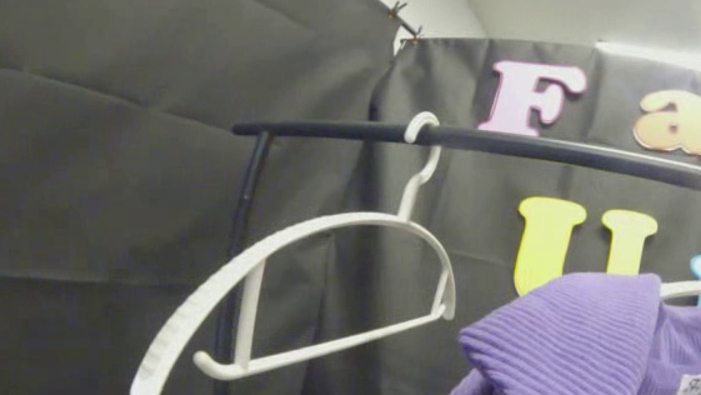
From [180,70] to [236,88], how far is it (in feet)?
0.532

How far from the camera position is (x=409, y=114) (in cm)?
116.0

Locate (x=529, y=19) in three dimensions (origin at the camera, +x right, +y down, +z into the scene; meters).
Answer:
(1.085, -1.452, 2.309)

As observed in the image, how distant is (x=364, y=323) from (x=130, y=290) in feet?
1.944

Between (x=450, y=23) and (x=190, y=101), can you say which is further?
(x=450, y=23)

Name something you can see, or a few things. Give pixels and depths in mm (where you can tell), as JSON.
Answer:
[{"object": "black rail", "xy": [606, 158], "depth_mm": 224}, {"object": "empty white hanger", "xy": [294, 295]}]

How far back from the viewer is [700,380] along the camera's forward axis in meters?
0.134

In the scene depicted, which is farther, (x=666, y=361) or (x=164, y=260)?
(x=164, y=260)

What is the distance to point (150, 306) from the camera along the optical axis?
77.1 cm

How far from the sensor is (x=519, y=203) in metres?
0.943

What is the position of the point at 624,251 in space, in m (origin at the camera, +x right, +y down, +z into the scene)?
(0.647, 0.130, 0.782)

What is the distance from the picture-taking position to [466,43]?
3.953 ft

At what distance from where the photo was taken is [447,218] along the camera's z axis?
1.009 metres

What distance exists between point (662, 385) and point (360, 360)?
913 millimetres

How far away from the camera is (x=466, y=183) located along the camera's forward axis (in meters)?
1.024

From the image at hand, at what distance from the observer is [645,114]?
86.2cm

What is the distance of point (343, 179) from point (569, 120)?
663mm

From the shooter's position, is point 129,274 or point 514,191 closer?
point 129,274
